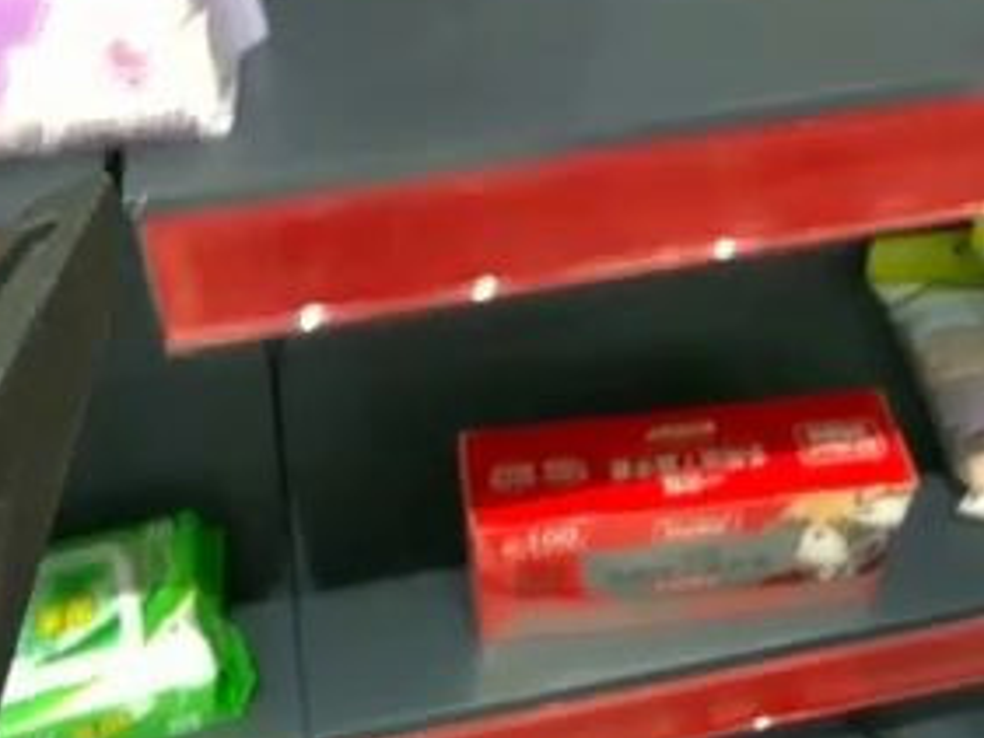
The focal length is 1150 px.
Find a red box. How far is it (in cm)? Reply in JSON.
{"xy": [712, 508], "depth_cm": 59.7}
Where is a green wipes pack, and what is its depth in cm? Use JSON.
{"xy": [127, 673], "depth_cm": 61.6}
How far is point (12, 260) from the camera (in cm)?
11.3
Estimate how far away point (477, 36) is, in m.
0.392
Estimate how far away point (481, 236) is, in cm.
35.2
